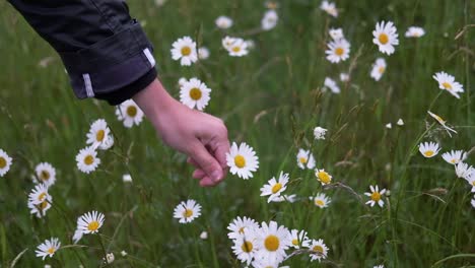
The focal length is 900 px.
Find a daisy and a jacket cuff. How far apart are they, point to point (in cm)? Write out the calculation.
Daisy: at (273, 242), depth: about 120.3 cm
Jacket cuff: at (112, 66), depth: about 122.0 cm
Offset in the image plane: about 32.2 cm
Depth offset = 122.0 - 120.3 = 1.7 cm
Total distance = sqrt(offset in the image plane^2 + depth offset^2) = sqrt(32.2^2 + 1.7^2) = 32.2 cm
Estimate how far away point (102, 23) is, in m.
1.202
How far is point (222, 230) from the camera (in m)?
1.555
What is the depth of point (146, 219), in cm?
153.5
